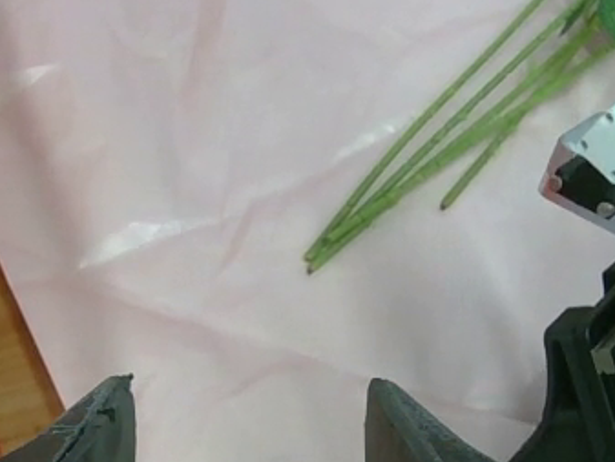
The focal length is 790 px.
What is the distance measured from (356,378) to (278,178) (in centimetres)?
12.5

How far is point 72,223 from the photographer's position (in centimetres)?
42.9

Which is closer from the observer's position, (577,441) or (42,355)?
(577,441)

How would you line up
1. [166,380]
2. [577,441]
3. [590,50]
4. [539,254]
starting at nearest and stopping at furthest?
[577,441], [166,380], [539,254], [590,50]

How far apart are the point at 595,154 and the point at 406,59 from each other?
244 mm

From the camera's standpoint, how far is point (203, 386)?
394mm

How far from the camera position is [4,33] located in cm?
46.6

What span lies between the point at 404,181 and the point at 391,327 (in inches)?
3.42

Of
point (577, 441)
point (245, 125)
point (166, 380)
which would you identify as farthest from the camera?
point (245, 125)

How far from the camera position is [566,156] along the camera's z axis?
0.906 ft

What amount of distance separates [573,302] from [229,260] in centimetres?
18.4

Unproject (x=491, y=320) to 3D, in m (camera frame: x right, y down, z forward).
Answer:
(0.095, 0.047, 0.416)

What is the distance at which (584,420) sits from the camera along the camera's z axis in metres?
0.28

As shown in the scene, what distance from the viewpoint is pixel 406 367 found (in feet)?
1.32

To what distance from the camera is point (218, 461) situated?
1.234ft

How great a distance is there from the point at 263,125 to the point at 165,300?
0.400 ft

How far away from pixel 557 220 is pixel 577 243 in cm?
1.7

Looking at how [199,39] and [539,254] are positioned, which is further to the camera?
[199,39]

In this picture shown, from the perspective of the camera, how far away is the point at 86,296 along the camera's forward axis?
1.356ft

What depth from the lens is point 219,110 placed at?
0.47m

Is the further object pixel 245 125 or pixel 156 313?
pixel 245 125

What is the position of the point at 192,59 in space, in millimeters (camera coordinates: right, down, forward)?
(-70, -103, 485)

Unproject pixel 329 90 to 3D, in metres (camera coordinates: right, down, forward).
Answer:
(0.012, -0.083, 0.480)
